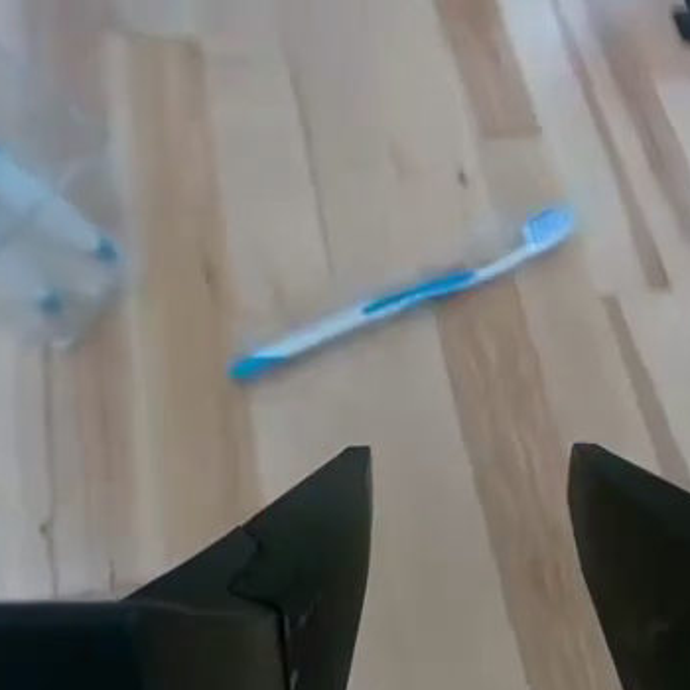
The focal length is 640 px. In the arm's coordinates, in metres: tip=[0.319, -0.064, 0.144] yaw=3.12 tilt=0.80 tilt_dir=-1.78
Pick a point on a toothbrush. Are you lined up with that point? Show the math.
Toothbrush: pixel (549, 227)
Where the gripper would land if lowered straight down: (371, 573)
Error right in the image ≈ 0.086 m
Error up in the image ≈ 0.171 m
Image right, in the arm's axes = (cos(yaw), sin(yaw)) = (cos(3.12), sin(3.12)) = (-1.000, 0.022)
Image up, in the arm's axes = (-sin(yaw), cos(yaw)) = (-0.022, -1.000)
Move = error right × image right + error up × image up = 0.086 × (-1.000, 0.022) + 0.171 × (-0.022, -1.000) = (-0.090, -0.169) m
New position = tip + move = (0.319, -0.064) + (-0.090, -0.169) = (0.229, -0.233) m
Distance to move = √((-0.090)² + (-0.169)²) = 0.191 m
Lined up (within 0.02 m)? 0.191 ≥ 0.02, so no
